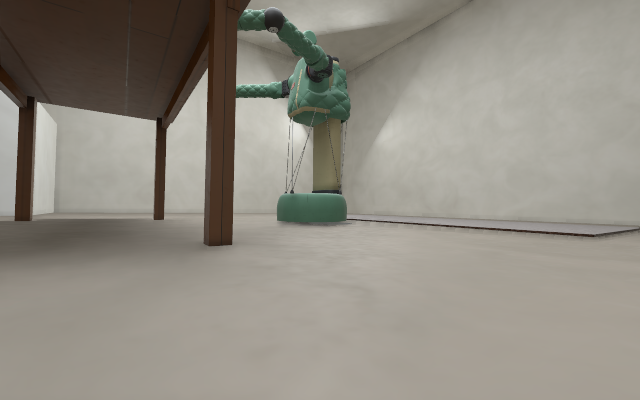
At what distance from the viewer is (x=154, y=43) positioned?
1.245 m

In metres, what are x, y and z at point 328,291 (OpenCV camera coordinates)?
(0.012, 0.132, 0.419)

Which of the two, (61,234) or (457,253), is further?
(61,234)

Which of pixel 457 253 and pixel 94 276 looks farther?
pixel 457 253

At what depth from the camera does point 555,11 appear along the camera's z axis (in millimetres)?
3224

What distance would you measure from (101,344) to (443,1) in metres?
5.120

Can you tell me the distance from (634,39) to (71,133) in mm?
6255

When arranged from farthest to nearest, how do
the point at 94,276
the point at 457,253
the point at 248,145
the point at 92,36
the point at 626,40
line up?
the point at 248,145 → the point at 626,40 → the point at 92,36 → the point at 457,253 → the point at 94,276

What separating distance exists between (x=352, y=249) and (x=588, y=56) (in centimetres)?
377.7

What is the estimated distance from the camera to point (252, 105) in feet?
16.830

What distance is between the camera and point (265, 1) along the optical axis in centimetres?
409.2

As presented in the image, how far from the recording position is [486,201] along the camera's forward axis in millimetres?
3778

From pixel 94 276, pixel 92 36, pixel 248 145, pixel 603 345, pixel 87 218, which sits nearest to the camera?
pixel 603 345

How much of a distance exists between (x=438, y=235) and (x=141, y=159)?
4275 mm

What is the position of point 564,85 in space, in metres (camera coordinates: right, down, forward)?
(2.640, -1.236, 3.141)

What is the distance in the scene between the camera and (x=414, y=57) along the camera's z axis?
4782 millimetres

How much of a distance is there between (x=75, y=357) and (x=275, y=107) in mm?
5506

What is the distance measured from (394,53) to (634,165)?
3.698 m

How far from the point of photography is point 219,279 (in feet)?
1.565

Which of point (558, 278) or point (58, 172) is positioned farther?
point (58, 172)

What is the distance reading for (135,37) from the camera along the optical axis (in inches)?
47.35

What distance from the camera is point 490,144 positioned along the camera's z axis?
375.6cm

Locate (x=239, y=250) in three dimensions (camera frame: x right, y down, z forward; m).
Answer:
(-0.219, 0.137, 0.790)
